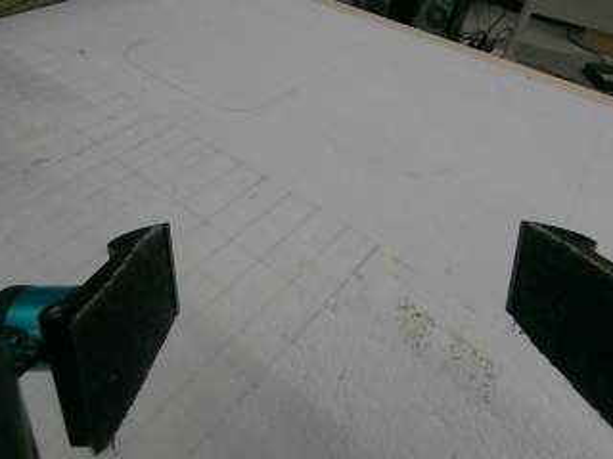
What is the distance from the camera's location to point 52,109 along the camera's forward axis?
10.83 inches

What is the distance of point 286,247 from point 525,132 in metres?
0.209

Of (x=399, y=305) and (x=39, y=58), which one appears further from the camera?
(x=39, y=58)

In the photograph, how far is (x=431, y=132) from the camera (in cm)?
29.4

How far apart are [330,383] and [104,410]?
10.8 centimetres

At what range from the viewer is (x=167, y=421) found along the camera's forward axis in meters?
0.148

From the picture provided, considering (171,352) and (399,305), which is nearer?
(171,352)

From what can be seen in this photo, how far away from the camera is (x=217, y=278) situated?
0.635 ft

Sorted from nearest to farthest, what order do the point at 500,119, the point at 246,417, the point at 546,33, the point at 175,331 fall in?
the point at 246,417, the point at 175,331, the point at 500,119, the point at 546,33

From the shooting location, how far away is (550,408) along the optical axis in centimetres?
16.5

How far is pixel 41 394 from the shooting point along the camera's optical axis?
5.75 inches

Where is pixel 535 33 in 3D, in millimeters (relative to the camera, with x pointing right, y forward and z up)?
(1223, 2231, 1051)

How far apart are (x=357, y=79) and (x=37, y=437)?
0.307 m

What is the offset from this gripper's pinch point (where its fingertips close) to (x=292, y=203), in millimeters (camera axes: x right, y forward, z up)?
(-15, 120, 21)

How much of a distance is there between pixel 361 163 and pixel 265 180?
0.204 feet

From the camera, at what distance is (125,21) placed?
0.381m

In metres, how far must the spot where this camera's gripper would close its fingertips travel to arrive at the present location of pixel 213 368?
0.083

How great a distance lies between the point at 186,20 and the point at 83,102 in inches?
6.41

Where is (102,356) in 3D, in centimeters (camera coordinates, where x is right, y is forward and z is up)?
(-3.4, 6.9, -2.1)

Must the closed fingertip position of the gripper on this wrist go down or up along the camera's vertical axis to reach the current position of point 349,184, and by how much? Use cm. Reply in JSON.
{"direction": "up", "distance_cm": 3.3}

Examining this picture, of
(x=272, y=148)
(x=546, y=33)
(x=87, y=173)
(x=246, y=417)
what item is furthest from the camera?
(x=546, y=33)

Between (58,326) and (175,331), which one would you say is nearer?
(58,326)

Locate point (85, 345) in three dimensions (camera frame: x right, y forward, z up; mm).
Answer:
(-35, 64, -18)

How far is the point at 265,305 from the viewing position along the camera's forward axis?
0.609ft

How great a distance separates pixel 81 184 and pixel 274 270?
0.122 metres

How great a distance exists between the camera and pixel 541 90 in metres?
0.351

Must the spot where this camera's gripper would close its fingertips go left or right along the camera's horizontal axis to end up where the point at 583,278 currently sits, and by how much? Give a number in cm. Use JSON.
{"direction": "right", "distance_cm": 4.6}
